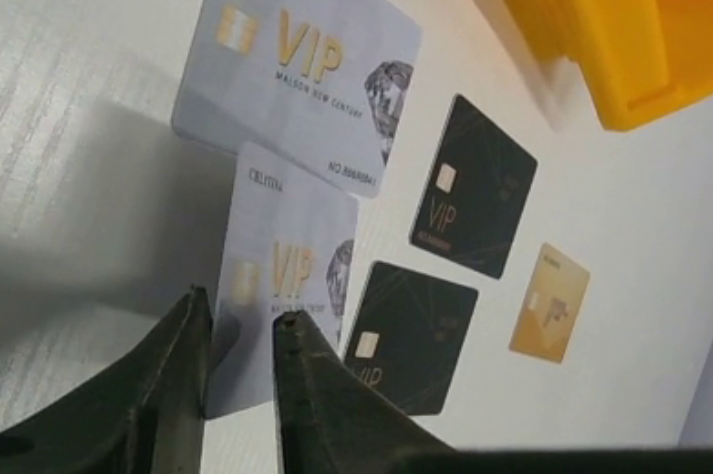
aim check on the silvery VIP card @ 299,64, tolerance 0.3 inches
no

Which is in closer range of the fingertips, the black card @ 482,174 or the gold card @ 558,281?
black card

